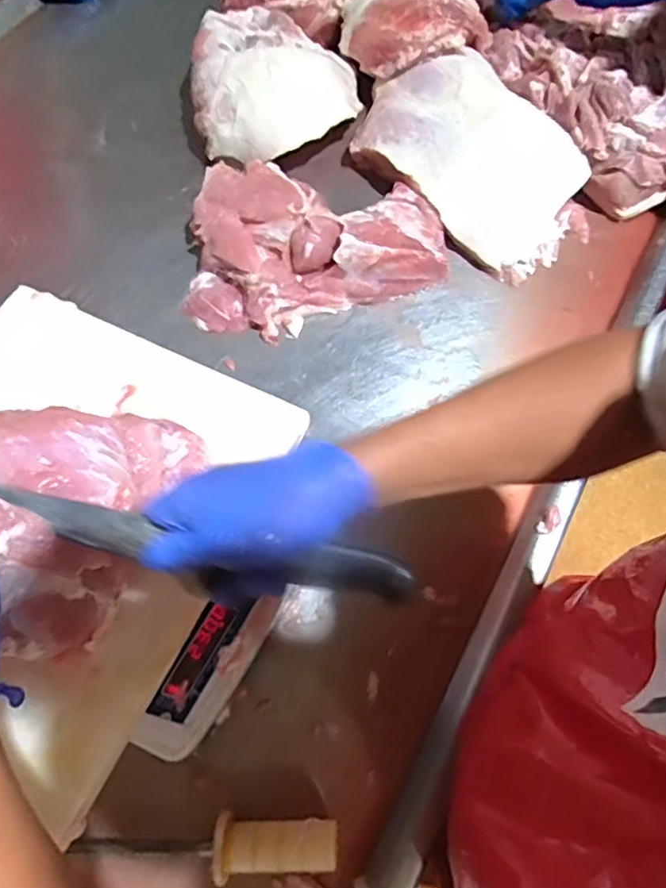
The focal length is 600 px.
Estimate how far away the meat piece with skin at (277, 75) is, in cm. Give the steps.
Edge pixels: (190, 85), (357, 85)
True span: about 23.4 cm
Span in pixels = 357 - 190 = 167 px
Distance from the camera = focal length * true span / span in pixels = 600 * 23.4 / 167 = 84.1 cm
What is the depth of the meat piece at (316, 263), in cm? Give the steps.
Edge pixels: (197, 251), (447, 251)
True span: about 31.4 cm
Span in pixels = 447 - 197 = 250 px
Distance from the camera = focal length * true span / span in pixels = 600 * 31.4 / 250 = 75.4 cm
